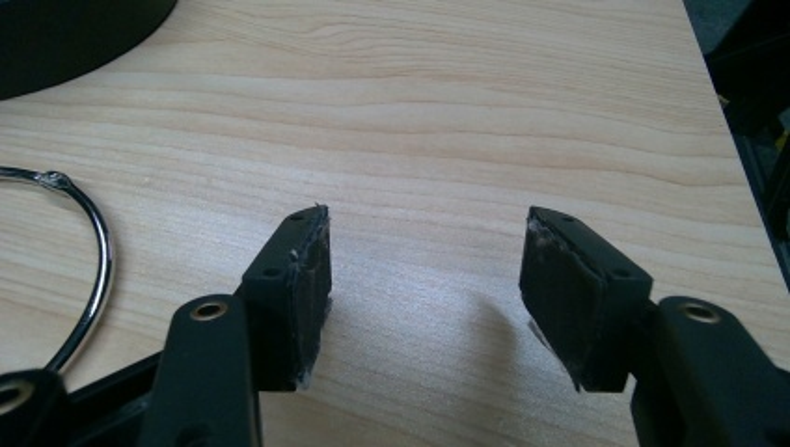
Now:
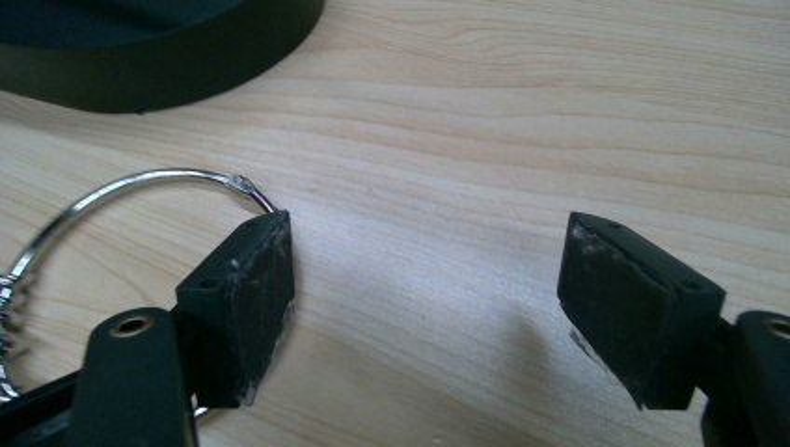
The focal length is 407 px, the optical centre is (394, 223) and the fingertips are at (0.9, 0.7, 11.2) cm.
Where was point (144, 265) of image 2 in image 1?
out of view
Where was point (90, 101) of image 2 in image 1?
out of view
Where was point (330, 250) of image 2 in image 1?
[158, 245]
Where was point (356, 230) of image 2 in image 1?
[189, 222]
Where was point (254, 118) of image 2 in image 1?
[86, 112]
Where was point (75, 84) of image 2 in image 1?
out of view
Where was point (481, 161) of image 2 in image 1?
[328, 148]
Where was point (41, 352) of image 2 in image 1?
out of view
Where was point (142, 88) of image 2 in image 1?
out of view
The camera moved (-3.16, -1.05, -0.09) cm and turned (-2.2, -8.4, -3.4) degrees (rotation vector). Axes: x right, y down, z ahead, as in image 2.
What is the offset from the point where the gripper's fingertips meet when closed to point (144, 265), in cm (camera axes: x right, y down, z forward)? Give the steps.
In image 1: out of view, so can't triangulate
Depth by eye: about 13.1 cm
Right of the camera = (x - centre x) * depth / focal length = (144 - 394) * 13.1 / 407 = -8.0 cm
Down from the camera = (y - centre y) * depth / focal length = (265 - 223) * 13.1 / 407 = 1.4 cm
Offset = (right, down, depth) - fingertips = (-8.0, 1.4, 13.1) - (0.9, 0.7, 11.2) = (-8.9, 0.7, 1.9) cm
Between the fingers? no
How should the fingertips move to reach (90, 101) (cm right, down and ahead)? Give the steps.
In image 1: out of view, so can't triangulate
Depth by eye: about 15.8 cm
Right of the camera: about -12.0 cm
Down from the camera: about -4.8 cm
Offset = (right, down, depth) - fingertips = (-12.0, -4.8, 15.8) - (0.9, 0.7, 11.2) = (-12.9, -5.5, 4.6) cm
Between the fingers? no
